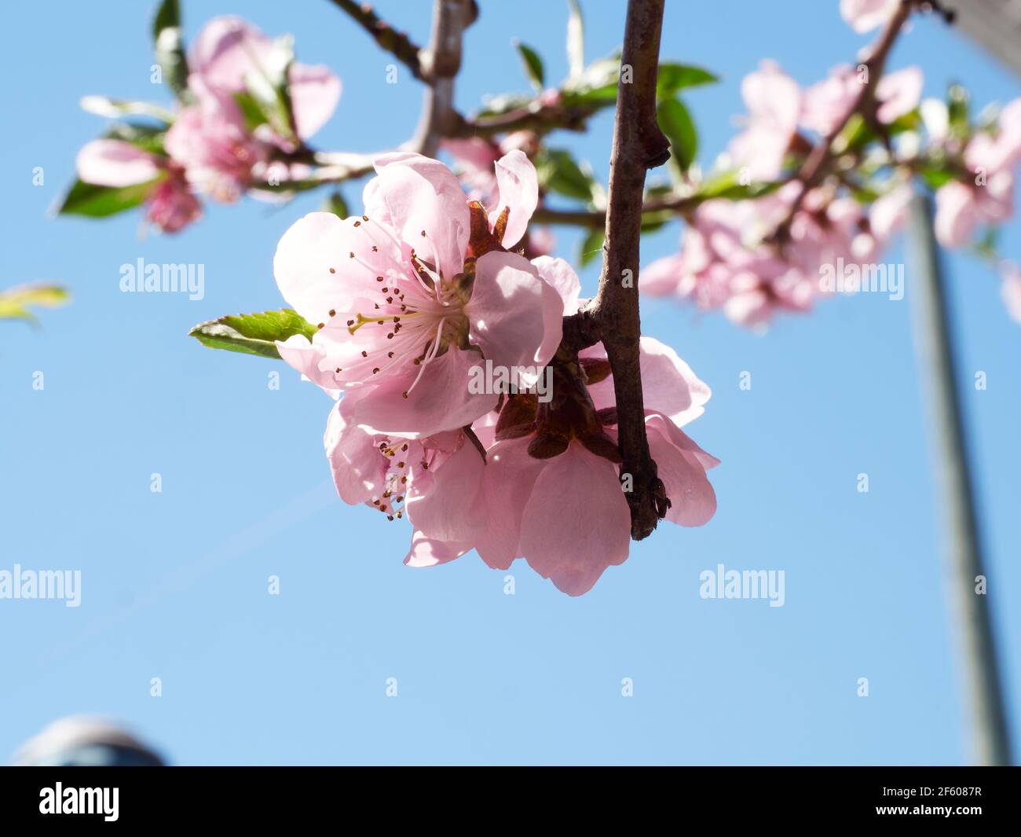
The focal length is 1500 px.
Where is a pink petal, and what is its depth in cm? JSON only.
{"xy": [576, 520], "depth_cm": 19.1}
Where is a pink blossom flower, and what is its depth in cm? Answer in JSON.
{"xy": [412, 302], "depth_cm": 19.9}
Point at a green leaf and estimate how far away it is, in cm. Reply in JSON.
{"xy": [252, 331], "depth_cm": 19.4}
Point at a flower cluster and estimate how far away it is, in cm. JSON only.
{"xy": [455, 333], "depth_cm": 19.6}
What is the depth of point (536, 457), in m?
0.193
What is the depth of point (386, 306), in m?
0.197
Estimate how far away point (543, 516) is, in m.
0.191
